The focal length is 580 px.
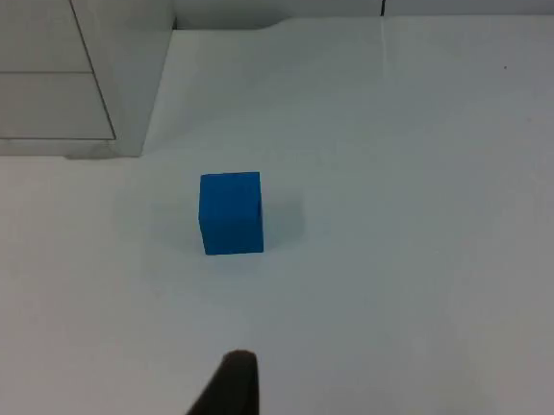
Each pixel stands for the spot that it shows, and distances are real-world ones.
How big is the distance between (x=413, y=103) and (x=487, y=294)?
24.8cm

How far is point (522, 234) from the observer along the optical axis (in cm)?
49.7

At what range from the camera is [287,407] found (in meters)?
0.398

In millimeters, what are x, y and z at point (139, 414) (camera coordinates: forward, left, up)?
(399, 94, -142)

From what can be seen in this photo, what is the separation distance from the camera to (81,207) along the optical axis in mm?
539

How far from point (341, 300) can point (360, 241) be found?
63 mm

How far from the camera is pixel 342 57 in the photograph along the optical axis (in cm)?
69.5

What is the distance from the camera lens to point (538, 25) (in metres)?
0.728

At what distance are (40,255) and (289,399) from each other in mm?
248

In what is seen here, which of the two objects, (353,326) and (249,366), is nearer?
(249,366)

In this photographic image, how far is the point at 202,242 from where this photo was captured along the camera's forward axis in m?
0.505

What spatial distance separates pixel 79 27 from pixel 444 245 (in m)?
0.348

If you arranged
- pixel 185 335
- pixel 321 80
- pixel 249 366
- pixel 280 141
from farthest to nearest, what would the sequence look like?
pixel 321 80
pixel 280 141
pixel 185 335
pixel 249 366

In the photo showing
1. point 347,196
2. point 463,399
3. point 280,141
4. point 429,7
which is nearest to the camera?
point 463,399

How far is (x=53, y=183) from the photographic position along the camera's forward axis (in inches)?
22.12

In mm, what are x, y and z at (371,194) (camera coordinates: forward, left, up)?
(537, -87, 12)

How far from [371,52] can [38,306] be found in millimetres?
461

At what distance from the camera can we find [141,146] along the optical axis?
592mm

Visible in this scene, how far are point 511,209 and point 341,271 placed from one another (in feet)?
0.542

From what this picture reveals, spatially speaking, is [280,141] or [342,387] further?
[280,141]

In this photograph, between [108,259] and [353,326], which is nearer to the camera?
[353,326]

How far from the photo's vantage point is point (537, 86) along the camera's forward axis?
0.639 meters

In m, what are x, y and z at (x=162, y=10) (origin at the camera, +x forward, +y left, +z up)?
(0.687, 0.131, 0.226)
